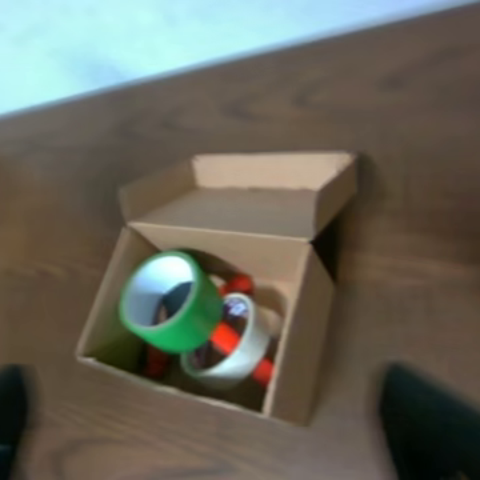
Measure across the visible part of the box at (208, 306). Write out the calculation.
Actual size ≈ 27.0 cm
Opposite edges: (190, 396), (239, 154)
Apparent size = √((239 - 190)² + (396 - 154)²) = 247 px
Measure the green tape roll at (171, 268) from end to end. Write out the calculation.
Actual size ≈ 9.3 cm
Opposite edges: (137, 270), (207, 340)
Apparent size = √((207 - 137)² + (340 - 270)²) = 99 px
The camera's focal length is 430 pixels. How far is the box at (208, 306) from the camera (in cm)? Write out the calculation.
Depth = focal length · actual size / apparent size = 430 · 27.0 / 247 = 47.0 cm
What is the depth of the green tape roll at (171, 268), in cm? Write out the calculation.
Depth = focal length · actual size / apparent size = 430 · 9.3 / 99 = 40.4 cm
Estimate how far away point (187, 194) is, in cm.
52.4
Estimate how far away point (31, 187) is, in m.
0.737
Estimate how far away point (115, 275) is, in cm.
41.5
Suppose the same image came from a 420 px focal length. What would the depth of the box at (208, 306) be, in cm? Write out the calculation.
Depth = focal length · actual size / apparent size = 420 · 27.0 / 247 = 45.9 cm
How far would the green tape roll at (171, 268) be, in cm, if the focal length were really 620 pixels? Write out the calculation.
Depth = focal length · actual size / apparent size = 620 · 9.3 / 99 = 58.2 cm
